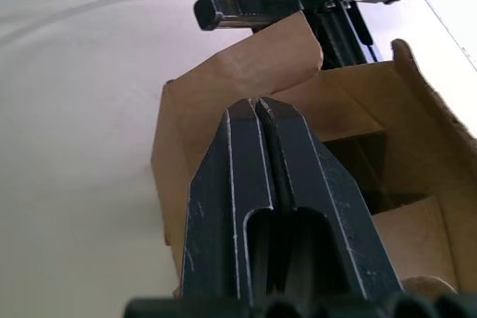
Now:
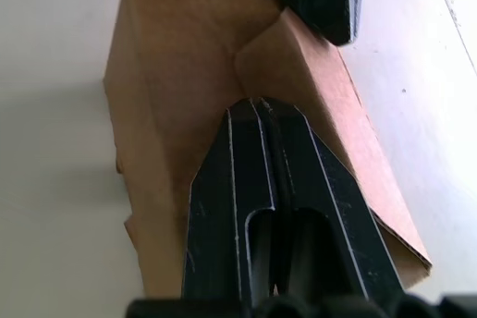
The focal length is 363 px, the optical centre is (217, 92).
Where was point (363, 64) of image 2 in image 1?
hidden
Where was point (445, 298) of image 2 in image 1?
on the gripper
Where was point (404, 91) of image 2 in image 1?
hidden
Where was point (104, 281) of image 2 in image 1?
out of view
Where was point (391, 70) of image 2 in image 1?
hidden
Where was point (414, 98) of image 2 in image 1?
hidden
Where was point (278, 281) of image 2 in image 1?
on the gripper
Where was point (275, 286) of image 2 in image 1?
on the gripper
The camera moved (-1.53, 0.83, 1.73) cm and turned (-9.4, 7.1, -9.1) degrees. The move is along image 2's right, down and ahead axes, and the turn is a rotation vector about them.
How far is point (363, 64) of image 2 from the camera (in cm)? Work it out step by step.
Same point in image 1: hidden, so can't triangulate
Depth ≈ 19.9 cm
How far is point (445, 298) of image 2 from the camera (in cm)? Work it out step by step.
Same point in image 1: it moves with the camera, so can't triangulate
Depth ≈ 4.7 cm
